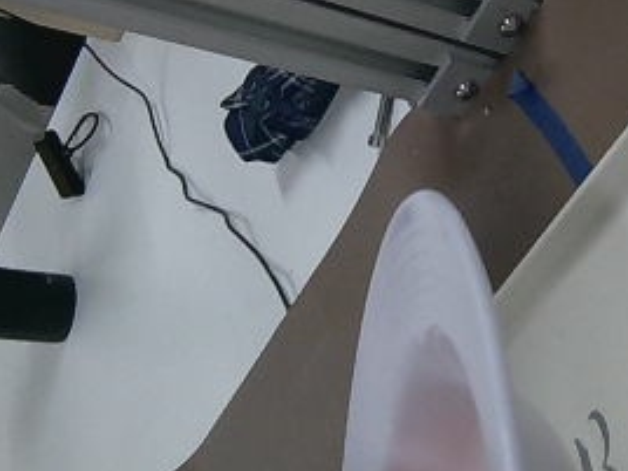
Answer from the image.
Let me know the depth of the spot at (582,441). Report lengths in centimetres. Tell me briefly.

Measured from the camera, the spot at (582,441) is 36.1 cm away.

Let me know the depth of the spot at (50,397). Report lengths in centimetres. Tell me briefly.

Measured from the camera, the spot at (50,397) is 117.1 cm away.

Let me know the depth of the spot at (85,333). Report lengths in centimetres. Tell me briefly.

Measured from the camera, the spot at (85,333) is 110.5 cm away.

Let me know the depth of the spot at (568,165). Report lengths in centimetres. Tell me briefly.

Measured from the camera, the spot at (568,165) is 38.3 cm away.

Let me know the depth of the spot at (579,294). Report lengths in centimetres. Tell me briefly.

Measured from the camera, the spot at (579,294) is 37.0 cm away.

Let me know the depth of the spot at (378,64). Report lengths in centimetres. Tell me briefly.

Measured from the camera, the spot at (378,64) is 41.1 cm away.

